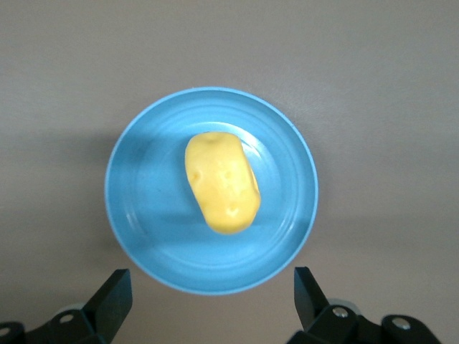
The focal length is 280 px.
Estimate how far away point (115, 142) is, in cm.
26.9
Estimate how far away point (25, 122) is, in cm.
26.6
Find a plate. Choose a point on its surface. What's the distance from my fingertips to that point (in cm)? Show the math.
Where the fingertips would meet: at (212, 274), depth ≈ 16.4 cm
Plate: at (160, 227), depth ≈ 27.3 cm
Ahead = object depth - fingertip depth = 27.3 - 16.4 = 10.9 cm
Right of the fingertips ≈ -5.9 cm
Down from the fingertips ≈ -0.6 cm
Straight-line distance = √(ahead² + right² + down²) = √(10.9² + (-5.9)² + (-0.6)²) = 12.4 cm
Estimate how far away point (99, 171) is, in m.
0.273
